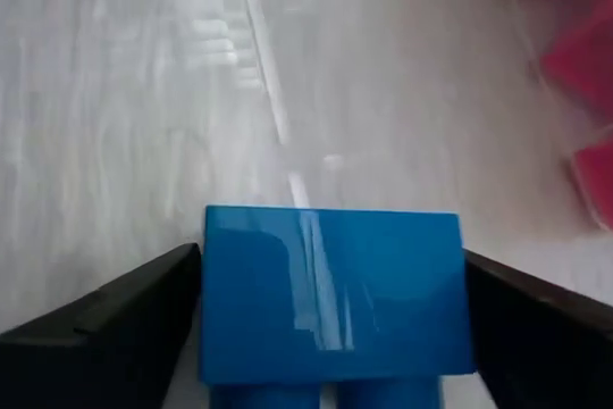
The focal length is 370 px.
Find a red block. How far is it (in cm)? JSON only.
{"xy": [609, 163], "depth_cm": 12.4}
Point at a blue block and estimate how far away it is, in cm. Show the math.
Pixel: (334, 293)
Edges: (202, 295), (465, 295)
Span in pixels = 465 − 202 = 263 px
Real span ≈ 6.1 cm
Distance = focal length × real span ÷ span in pixels = 370 × 6.1 ÷ 263 = 8.6 cm
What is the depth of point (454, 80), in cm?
14.0
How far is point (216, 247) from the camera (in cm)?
8.0
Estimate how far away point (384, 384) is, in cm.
8.0
